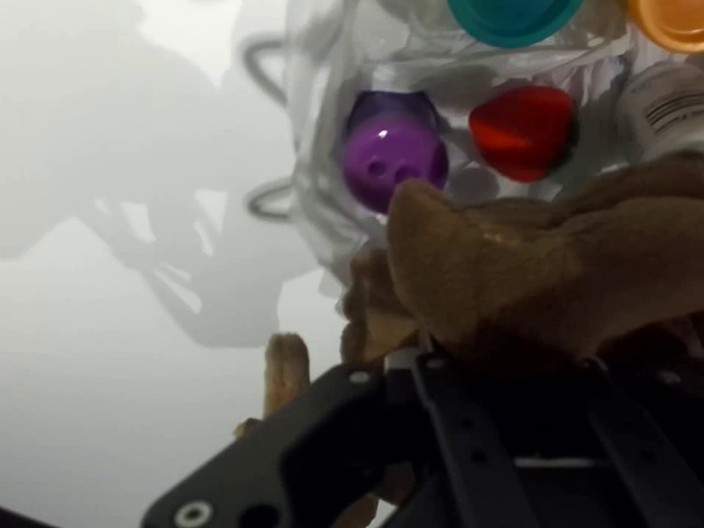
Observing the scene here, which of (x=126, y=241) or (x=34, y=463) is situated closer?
(x=126, y=241)

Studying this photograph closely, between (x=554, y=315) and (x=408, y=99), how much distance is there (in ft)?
0.507

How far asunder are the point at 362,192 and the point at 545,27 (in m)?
0.092

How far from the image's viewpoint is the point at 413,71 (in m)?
0.241

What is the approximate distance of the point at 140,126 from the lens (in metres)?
0.283

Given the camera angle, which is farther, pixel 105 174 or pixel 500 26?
pixel 105 174

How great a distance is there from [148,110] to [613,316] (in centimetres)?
24.5

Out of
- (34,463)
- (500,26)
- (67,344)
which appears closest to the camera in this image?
(500,26)

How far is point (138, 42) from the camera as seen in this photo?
257 mm

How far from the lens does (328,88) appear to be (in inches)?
8.42

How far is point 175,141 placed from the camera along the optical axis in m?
0.287

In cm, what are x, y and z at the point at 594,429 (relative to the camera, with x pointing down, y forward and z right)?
(3.0, 9.4, 4.3)

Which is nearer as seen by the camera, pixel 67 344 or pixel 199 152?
pixel 199 152

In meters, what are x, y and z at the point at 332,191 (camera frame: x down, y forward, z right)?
(-0.031, 0.231, -0.008)

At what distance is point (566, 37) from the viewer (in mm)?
227

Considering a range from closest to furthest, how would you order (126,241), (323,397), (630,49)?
(323,397)
(630,49)
(126,241)

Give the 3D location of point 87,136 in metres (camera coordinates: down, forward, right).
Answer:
(-0.067, 0.288, -0.137)

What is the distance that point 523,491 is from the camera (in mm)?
77

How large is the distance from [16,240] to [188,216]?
0.109m

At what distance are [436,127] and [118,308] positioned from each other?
24.3 centimetres

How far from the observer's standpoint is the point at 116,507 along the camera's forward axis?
52.9 centimetres

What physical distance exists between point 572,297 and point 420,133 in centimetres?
12.4

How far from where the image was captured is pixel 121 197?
310 millimetres
